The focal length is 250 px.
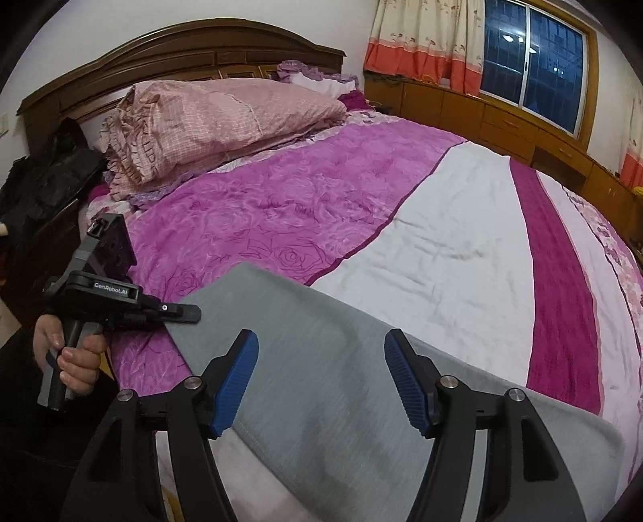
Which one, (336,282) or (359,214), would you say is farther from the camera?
(359,214)

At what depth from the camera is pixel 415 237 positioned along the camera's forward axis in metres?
0.380

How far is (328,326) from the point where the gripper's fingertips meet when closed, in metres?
0.111

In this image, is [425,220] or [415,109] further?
[415,109]

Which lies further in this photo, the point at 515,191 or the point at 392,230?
the point at 515,191

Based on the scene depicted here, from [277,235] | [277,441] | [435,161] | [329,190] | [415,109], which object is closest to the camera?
[277,441]

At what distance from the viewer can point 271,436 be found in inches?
6.46

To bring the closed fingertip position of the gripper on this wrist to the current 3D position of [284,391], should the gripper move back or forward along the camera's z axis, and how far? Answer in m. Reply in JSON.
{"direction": "forward", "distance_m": 0.065}

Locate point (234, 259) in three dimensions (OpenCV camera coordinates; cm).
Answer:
(-12.0, -1.4, 32.4)

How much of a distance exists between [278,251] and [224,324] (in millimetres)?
136

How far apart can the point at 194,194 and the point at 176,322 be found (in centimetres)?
32.8

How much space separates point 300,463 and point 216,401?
13.7 centimetres

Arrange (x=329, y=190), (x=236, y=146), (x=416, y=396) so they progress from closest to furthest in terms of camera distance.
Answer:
(x=416, y=396)
(x=329, y=190)
(x=236, y=146)

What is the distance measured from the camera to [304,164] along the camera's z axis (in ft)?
1.933

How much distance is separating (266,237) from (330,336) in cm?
19.8

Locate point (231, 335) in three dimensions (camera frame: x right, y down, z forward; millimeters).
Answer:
(-91, 67, 231)

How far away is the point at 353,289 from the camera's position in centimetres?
29.5

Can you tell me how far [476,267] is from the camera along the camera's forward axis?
0.330 meters

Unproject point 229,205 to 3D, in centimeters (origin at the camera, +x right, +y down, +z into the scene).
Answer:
(-17.5, -12.1, 43.3)

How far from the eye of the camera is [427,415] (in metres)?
0.061

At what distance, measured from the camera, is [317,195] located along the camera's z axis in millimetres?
469

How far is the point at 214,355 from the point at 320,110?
2.882ft

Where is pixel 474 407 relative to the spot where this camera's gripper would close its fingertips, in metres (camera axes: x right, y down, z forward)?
(0.046, 0.007, -0.072)

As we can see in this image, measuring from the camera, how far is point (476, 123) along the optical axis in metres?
1.555

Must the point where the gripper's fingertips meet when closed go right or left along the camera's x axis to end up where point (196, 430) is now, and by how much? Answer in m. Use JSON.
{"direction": "left", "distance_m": 0.036}

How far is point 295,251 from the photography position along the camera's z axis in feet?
1.119

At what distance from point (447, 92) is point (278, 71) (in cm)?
150.9
